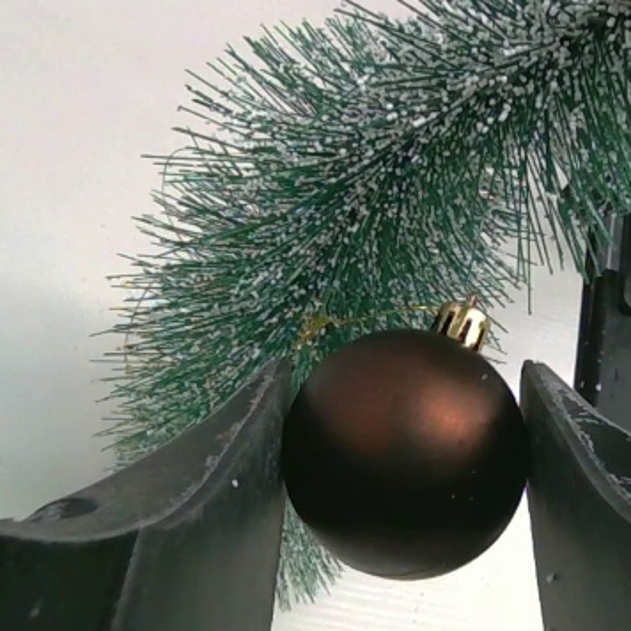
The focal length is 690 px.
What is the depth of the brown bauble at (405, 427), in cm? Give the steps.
Physical size ≈ 4.5 cm
Endpoints: (405, 332), (405, 578)
Apparent size = 578 - 332 = 246 px
Depth = focal length × physical size / apparent size = 690 × 4.5 / 246 = 12.6 cm
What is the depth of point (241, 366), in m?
0.20
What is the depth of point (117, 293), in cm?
44.1
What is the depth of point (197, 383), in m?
0.21
